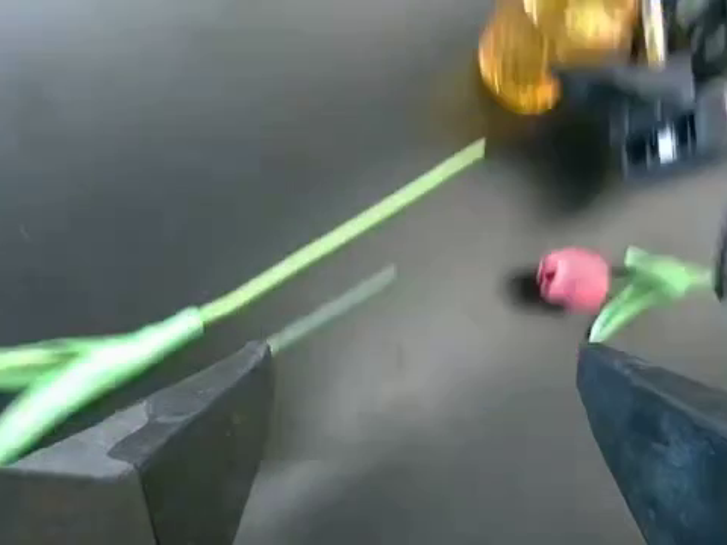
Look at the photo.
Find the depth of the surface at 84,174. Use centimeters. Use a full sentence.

The surface at 84,174 appears at a camera distance of 24.1 cm.

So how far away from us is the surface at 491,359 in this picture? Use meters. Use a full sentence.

The camera is separated from the surface at 491,359 by 0.284 m.

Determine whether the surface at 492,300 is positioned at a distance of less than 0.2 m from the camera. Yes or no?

no

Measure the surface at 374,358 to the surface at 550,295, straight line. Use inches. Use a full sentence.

Measured point to point, the surface at 374,358 and the surface at 550,295 are 4.4 in apart.

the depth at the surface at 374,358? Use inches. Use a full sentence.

In this image, the depth of the surface at 374,358 is roughly 10.4 in.

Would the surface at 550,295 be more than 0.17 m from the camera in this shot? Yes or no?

yes

